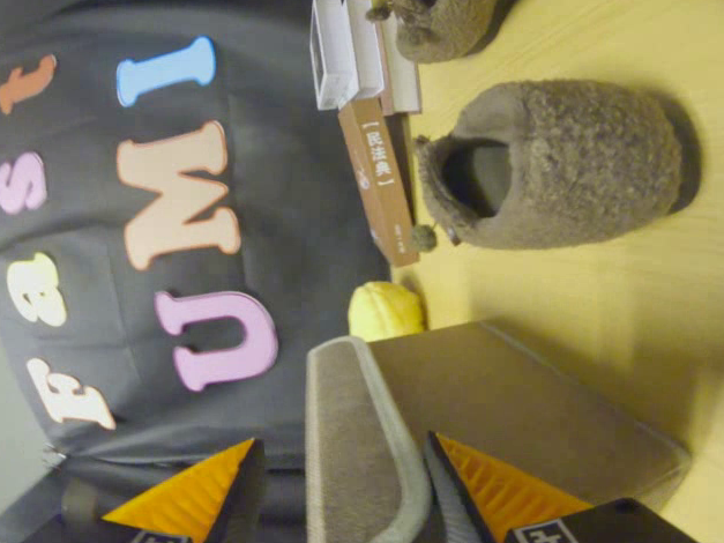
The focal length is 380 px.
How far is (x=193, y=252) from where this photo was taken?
36.48 inches

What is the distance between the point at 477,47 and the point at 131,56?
102.8 centimetres

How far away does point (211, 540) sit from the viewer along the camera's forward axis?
0.207 feet

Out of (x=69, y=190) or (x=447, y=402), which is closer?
(x=447, y=402)

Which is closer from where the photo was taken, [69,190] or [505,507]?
[505,507]

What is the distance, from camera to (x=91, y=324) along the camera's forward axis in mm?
942

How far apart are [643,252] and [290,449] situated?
119.3 centimetres

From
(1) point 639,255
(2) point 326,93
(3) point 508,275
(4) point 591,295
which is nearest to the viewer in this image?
(1) point 639,255

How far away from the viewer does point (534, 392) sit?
0.660 feet

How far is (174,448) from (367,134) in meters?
1.19

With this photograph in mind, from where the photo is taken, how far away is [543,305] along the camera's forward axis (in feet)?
0.83

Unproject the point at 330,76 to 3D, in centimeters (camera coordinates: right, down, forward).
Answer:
(-4.0, -30.7, 45.5)

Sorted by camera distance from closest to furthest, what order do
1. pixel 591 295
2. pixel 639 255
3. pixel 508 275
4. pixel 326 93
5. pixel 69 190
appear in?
pixel 639 255 < pixel 591 295 < pixel 508 275 < pixel 326 93 < pixel 69 190

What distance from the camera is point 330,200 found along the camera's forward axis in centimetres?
92.4

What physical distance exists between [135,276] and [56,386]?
0.65m

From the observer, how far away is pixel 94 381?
38.66 inches

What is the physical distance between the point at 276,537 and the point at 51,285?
1.08 m

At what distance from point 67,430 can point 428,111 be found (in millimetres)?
1635

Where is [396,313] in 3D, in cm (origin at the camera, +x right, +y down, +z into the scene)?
(5.0, 6.9, 54.1)

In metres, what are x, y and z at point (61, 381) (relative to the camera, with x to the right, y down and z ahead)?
(-1.060, 0.424, 0.970)

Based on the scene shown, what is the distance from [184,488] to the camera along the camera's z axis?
8.6 cm

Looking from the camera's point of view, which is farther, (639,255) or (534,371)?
(534,371)

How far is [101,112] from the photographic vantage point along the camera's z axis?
794mm
